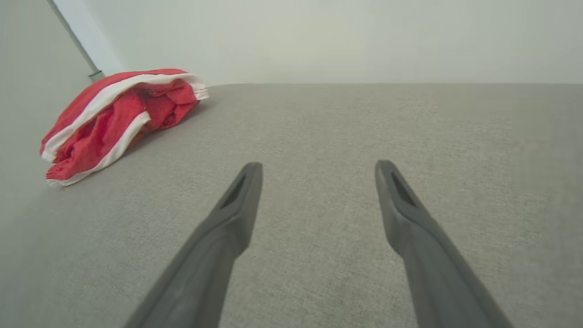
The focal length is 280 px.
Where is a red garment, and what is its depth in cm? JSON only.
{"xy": [137, 102], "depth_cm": 41.2}
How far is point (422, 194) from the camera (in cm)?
23.3
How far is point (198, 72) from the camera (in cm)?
85.8
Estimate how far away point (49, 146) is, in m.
0.40
